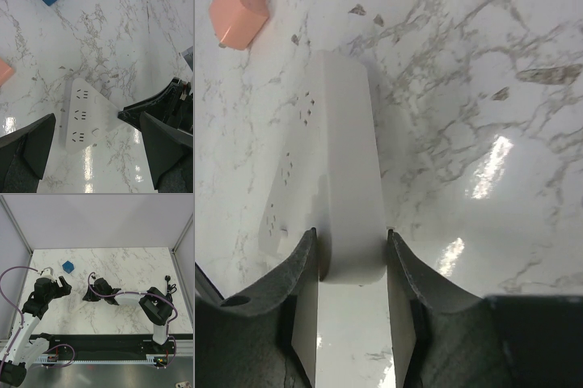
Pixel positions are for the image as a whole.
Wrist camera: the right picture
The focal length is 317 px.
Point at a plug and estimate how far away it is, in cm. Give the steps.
Position in the image: (239, 20)
Edge pixels: (212, 24), (264, 24)
Size in pixels = 264 - 212 = 52 px
Physical size ≈ 4.5 cm
Depth = focal length * physical size / size in pixels = 317 * 4.5 / 52 = 27.4 cm
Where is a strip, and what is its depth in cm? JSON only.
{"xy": [346, 154], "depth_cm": 15.2}
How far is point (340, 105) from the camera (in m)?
0.16
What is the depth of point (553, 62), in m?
0.14
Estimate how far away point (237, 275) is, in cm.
33.1
